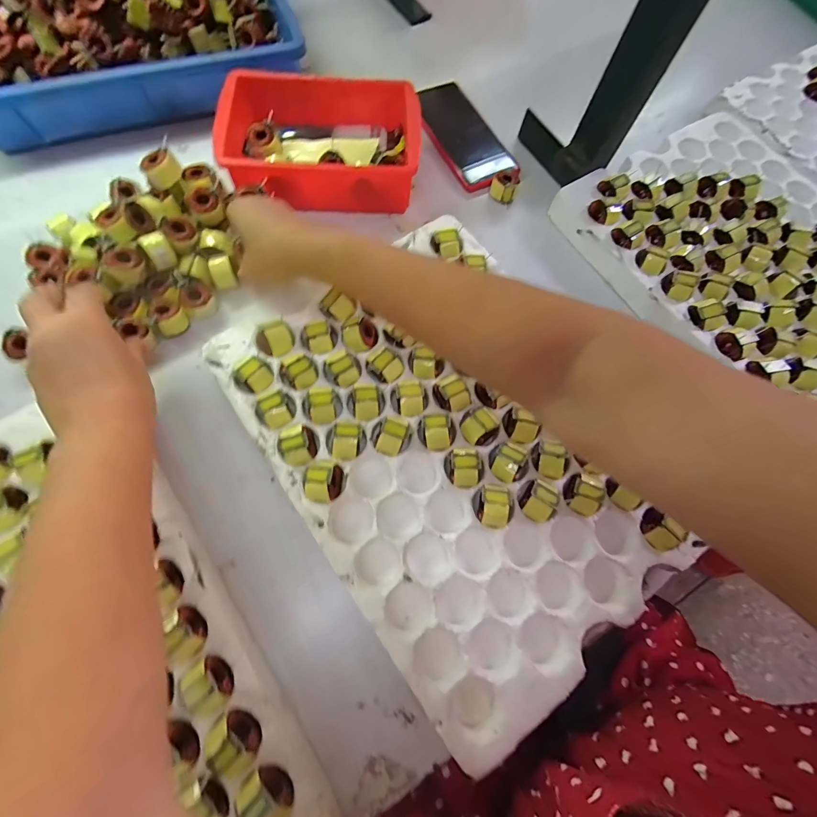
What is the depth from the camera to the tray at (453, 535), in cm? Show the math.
Opposite edges: (219, 333), (575, 688)
True size across the line of sight ≈ 42.7 cm
Apparent size = √((575 - 219)² + (688 - 333)²) = 503 px
Focal length ≈ 380 px
Distance = focal length · true size / apparent size = 380 · 42.7 / 503 = 32.3 cm
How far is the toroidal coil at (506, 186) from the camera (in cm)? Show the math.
Opposite edges: (504, 171), (504, 205)
True size across the line of sight ≈ 4.0 cm
Apparent size = 205 - 171 = 34 px
Distance = focal length · true size / apparent size = 380 · 4.0 / 34 = 44.7 cm
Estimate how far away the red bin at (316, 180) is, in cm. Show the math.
Opposite edges: (212, 136), (421, 150)
True size across the line of sight ≈ 23.0 cm
Apparent size = √((421 - 212)² + (150 - 136)²) = 209 px
Distance = focal length · true size / apparent size = 380 · 23.0 / 209 = 41.8 cm
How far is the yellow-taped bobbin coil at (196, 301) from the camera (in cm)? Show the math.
Opposite edges: (194, 280), (194, 318)
True size across the line of sight ≈ 3.7 cm
Apparent size = 318 - 280 = 38 px
Distance = focal length · true size / apparent size = 380 · 3.7 / 38 = 37.0 cm
